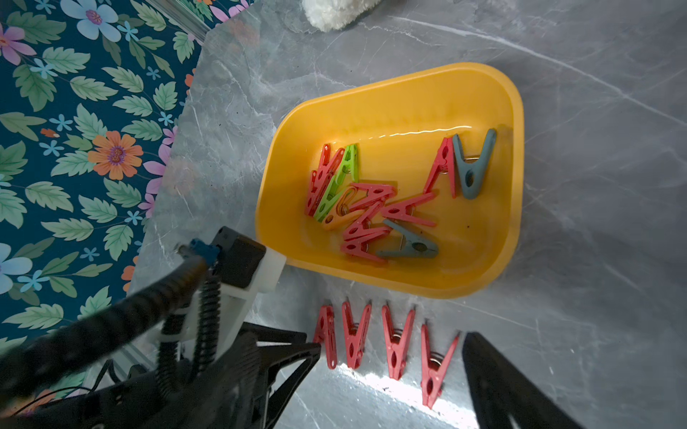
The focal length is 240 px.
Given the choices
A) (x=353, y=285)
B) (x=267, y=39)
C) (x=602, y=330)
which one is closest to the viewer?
(x=602, y=330)

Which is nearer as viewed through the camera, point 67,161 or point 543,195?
point 543,195

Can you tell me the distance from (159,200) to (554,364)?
71.8 cm

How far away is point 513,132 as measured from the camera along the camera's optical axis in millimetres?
156

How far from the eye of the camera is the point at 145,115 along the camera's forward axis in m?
0.59

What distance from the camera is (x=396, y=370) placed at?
20.5cm

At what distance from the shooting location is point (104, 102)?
1.750ft

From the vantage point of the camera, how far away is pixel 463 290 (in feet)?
0.48

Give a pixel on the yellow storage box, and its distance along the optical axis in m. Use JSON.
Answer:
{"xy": [516, 148], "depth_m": 0.150}

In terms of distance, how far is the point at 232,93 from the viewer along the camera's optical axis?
0.49 m

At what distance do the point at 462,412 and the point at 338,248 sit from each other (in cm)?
16.7

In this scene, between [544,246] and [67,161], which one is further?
[67,161]

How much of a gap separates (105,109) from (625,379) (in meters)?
0.88

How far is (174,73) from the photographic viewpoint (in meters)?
0.62

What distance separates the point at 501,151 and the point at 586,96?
0.254 ft

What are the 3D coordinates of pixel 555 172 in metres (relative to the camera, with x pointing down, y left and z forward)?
(-0.027, -0.162, 0.191)

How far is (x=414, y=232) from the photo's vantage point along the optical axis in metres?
0.23

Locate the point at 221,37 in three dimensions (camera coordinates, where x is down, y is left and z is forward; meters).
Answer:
(-0.400, 0.324, 0.595)
